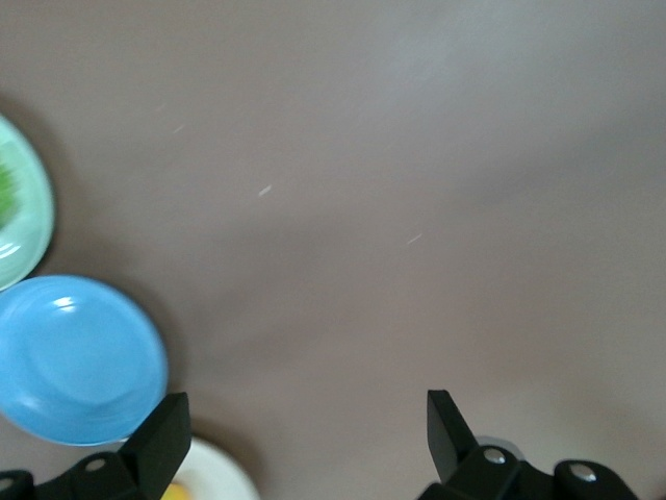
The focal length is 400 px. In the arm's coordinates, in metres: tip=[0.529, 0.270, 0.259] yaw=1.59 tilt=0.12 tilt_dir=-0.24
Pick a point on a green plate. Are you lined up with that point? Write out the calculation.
Green plate: pixel (26, 203)
Where the gripper would land: (330, 251)
Offset right in the image ~ -0.300 m
Offset up in the image ~ 0.054 m
Image right, in the arm's axes = (cos(yaw), sin(yaw)) = (cos(1.59), sin(1.59)) = (-0.019, 1.000)
Image up, in the arm's axes = (-sin(yaw), cos(yaw)) = (-1.000, -0.019)
Move = offset right * image right + offset up * image up = -0.300 * (-0.019, 1.000) + 0.054 * (-1.000, -0.019) = (-0.048, -0.301) m
Goal = tip + move = (0.529, 0.270) + (-0.048, -0.301) = (0.481, -0.031) m
Length of the move = sqrt((-0.048)**2 + (-0.301)**2) = 0.305 m
Lined up (within 0.02 m)? 0.305 >= 0.02, so no
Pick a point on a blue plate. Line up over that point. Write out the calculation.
Blue plate: pixel (84, 356)
Where the gripper would land: (330, 251)
Offset right in the image ~ -0.268 m
Offset up in the image ~ -0.113 m
Image right, in the arm's axes = (cos(yaw), sin(yaw)) = (cos(1.59), sin(1.59)) = (-0.019, 1.000)
Image up, in the arm's axes = (-sin(yaw), cos(yaw)) = (-1.000, -0.019)
Move = offset right * image right + offset up * image up = -0.268 * (-0.019, 1.000) + (-0.113) * (-1.000, -0.019) = (0.118, -0.266) m
Goal = tip + move = (0.529, 0.270) + (0.118, -0.266) = (0.647, 0.004) m
Length of the move = sqrt(0.118**2 + (-0.266)**2) = 0.291 m
Lined up before moving (within 0.02 m)? 0.291 >= 0.02, so no
